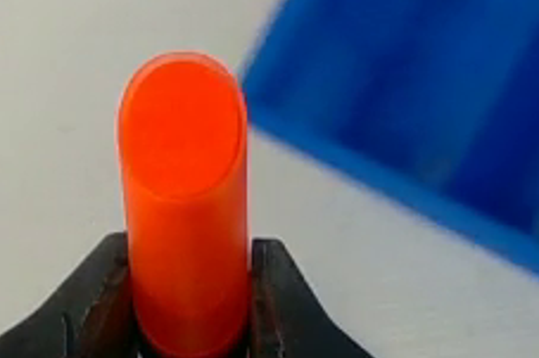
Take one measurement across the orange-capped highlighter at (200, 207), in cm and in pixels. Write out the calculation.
Real size ≈ 1.4 cm
Edge pixels: (125, 209), (246, 207)
Size in pixels = √((246 - 125)² + (209 - 207)²) = 121 px
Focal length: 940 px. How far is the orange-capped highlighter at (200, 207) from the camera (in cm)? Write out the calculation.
Depth = focal length × real size / size in pixels = 940 × 1.4 / 121 = 10.9 cm
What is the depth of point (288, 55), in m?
0.381
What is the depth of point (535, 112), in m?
0.385
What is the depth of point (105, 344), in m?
0.098
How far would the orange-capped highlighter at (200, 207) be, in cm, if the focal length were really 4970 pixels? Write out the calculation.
Depth = focal length × real size / size in pixels = 4970 × 1.4 / 121 = 57.5 cm
